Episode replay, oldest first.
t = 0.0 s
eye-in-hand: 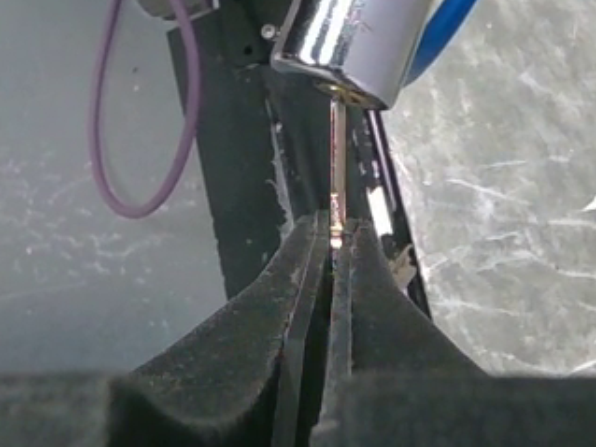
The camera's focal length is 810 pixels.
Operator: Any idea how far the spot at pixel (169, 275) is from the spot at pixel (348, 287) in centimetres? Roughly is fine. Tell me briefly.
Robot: About 46 centimetres, straight-line.
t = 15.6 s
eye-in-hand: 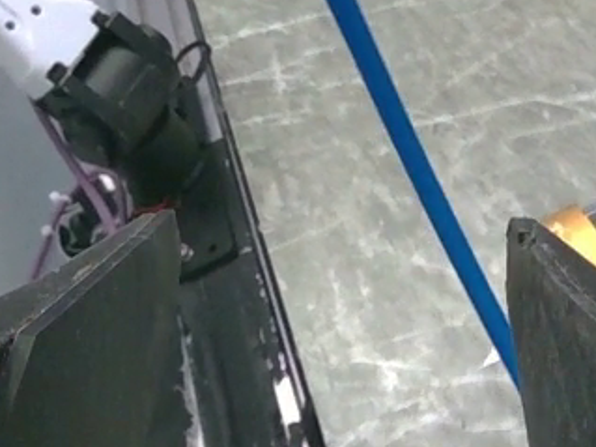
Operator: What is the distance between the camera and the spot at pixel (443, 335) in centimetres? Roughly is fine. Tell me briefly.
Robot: Around 49 centimetres.
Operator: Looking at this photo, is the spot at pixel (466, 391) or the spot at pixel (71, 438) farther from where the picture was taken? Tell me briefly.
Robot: It would be the spot at pixel (466, 391).
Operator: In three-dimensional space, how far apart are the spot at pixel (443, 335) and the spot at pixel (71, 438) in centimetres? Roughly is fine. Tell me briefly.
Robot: About 41 centimetres, straight-line.
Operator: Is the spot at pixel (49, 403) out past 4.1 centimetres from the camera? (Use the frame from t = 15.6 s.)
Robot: Yes.
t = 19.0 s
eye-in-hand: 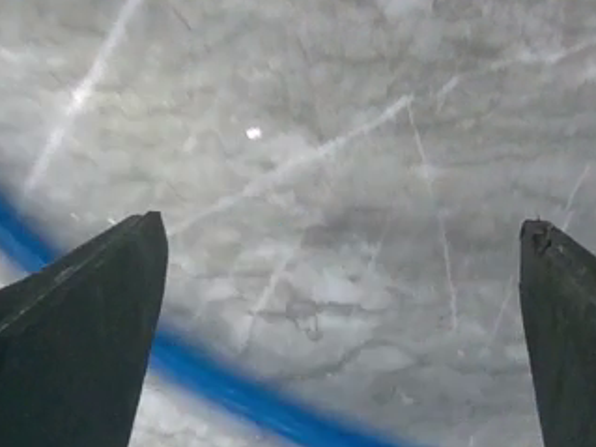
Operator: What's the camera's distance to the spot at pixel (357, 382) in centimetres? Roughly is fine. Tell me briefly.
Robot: Roughly 24 centimetres from the viewpoint.
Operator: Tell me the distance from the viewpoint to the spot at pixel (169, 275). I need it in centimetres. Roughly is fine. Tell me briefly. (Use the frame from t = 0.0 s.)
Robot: 56 centimetres or so.
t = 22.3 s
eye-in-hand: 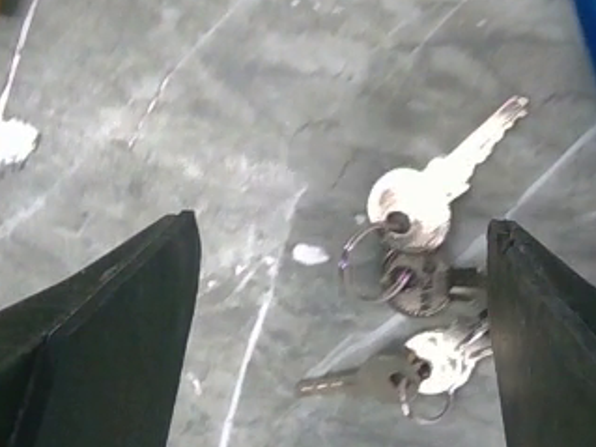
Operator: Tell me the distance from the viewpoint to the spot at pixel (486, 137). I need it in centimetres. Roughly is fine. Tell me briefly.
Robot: About 18 centimetres from the camera.
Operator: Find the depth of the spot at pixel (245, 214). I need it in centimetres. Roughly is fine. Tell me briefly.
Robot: It's 20 centimetres away.
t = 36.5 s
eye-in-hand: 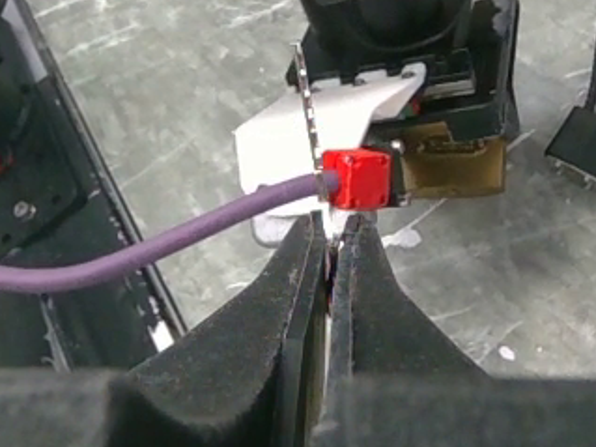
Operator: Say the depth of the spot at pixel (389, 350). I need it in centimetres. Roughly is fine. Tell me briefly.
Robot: I'd say 9 centimetres.
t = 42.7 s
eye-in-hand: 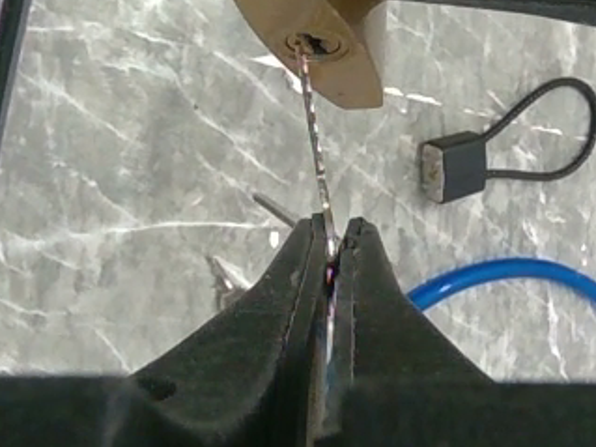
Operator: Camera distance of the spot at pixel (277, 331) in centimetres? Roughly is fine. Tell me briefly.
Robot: About 9 centimetres.
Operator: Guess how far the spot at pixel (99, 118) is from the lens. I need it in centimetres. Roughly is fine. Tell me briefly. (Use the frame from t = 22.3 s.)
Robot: About 20 centimetres from the camera.
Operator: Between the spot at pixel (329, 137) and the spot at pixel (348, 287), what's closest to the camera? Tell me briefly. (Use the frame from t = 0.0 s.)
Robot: It looks like the spot at pixel (348, 287) is nearer.
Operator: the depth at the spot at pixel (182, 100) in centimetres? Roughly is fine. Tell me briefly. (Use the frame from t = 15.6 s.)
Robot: Looks like 69 centimetres.
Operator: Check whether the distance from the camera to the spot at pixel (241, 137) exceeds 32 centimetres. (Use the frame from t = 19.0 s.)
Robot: No.
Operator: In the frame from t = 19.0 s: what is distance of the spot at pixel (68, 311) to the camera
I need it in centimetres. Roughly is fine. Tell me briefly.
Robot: Approximately 11 centimetres.
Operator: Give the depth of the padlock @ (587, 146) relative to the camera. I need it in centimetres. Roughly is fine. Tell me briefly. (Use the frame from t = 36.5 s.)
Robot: Approximately 39 centimetres.
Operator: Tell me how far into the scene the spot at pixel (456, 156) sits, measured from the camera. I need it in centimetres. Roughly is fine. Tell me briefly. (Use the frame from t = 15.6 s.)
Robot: The depth is 56 centimetres.
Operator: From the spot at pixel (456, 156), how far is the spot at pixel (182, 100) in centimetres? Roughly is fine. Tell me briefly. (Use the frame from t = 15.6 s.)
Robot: Best guess: 25 centimetres.
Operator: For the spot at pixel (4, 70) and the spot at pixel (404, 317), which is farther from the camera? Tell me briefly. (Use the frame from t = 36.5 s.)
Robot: The spot at pixel (4, 70) is the farther one.
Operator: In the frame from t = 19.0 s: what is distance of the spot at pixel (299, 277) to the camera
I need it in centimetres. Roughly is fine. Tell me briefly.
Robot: About 24 centimetres from the camera.
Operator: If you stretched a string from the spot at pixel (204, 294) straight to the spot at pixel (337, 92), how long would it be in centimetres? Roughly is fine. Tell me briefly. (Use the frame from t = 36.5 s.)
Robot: roughly 19 centimetres
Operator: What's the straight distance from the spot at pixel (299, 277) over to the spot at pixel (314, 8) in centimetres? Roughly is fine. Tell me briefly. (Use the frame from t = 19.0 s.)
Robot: Best guess: 8 centimetres.
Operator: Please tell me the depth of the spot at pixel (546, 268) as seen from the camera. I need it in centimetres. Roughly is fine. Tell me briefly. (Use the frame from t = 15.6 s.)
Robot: About 11 centimetres.
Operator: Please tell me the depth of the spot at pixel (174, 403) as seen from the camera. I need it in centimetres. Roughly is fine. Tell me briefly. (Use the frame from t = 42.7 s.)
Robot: 7 centimetres or so.
